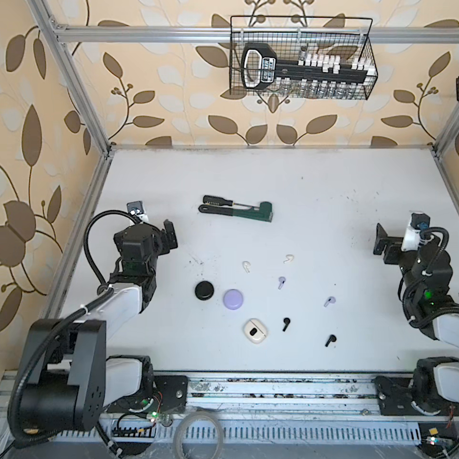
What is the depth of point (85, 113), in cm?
113.6
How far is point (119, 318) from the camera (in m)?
0.56
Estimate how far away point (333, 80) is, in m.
0.87
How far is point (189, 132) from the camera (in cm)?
122.1
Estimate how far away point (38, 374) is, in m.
0.42
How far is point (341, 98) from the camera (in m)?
0.91
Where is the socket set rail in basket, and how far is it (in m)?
(311, 73), 0.846 m
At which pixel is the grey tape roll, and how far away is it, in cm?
(206, 416), 69.0 cm
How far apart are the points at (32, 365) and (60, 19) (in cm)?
86.6
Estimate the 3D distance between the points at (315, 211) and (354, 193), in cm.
14.7
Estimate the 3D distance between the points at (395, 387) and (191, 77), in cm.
94.0
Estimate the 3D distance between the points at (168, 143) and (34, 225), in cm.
51.1
